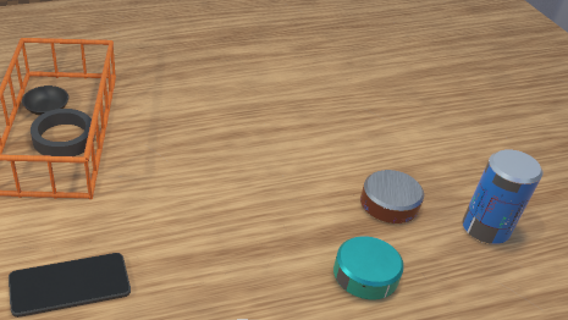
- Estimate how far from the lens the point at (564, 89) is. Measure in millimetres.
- 1272 mm
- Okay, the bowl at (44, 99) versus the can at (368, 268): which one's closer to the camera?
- The can
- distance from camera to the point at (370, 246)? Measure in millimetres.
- 865 mm
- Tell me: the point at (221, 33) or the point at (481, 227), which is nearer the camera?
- The point at (481, 227)
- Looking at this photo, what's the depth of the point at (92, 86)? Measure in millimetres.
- 1133 mm
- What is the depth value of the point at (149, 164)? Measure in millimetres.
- 990 mm
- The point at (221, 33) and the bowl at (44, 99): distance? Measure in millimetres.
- 397 mm
